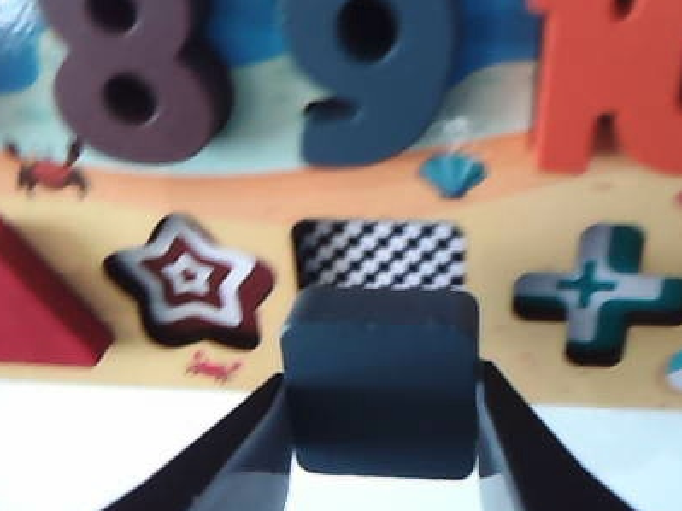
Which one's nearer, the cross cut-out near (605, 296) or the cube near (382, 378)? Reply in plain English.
In the comparison between the cross cut-out near (605, 296) and the cube near (382, 378), the closer to the camera is the cube.
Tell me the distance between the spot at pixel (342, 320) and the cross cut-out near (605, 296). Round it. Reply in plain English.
The straight-line distance between the spot at pixel (342, 320) and the cross cut-out near (605, 296) is 0.07 metres.
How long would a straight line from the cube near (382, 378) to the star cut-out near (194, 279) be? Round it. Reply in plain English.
The segment joining the cube near (382, 378) and the star cut-out near (194, 279) has a length of 0.07 metres.
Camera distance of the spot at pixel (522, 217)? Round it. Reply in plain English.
The camera is separated from the spot at pixel (522, 217) by 0.15 metres.
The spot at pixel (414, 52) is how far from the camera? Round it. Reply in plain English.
The depth of the spot at pixel (414, 52) is 0.12 metres.
